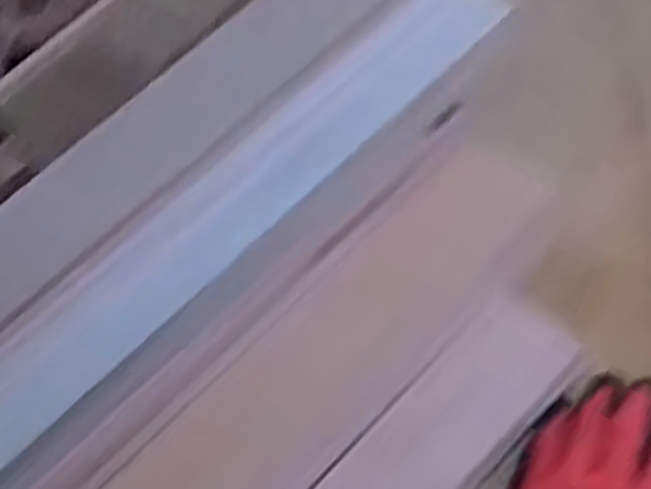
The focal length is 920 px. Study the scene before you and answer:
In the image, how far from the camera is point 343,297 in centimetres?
52.8

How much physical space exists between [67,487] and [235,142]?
0.642 feet

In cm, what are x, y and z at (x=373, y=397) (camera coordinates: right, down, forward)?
(2.8, 9.0, 53.8)

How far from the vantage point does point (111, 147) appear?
0.486m

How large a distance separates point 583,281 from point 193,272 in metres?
0.276

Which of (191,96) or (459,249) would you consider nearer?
(191,96)

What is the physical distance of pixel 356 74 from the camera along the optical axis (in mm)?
497

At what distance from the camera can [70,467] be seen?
455mm

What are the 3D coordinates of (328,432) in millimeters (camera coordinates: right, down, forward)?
(2, 108, 528)

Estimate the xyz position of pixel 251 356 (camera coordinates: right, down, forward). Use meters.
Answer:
(-0.041, 0.062, 0.508)

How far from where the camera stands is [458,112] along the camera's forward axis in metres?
0.534

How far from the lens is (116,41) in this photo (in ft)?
3.350

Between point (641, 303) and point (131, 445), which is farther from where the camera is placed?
point (641, 303)

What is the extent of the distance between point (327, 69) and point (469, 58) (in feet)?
0.261

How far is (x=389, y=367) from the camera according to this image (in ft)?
1.775

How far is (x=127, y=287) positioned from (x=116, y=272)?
0.47 inches

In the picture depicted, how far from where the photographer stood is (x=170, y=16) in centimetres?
105.9

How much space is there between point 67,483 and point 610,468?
11.44 inches

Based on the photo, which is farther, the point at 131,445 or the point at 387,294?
the point at 387,294

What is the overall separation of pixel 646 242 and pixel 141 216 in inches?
12.79

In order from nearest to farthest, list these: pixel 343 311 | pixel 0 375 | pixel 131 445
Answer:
pixel 0 375, pixel 131 445, pixel 343 311

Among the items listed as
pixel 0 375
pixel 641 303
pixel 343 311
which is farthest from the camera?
pixel 641 303

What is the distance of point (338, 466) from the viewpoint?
527 millimetres
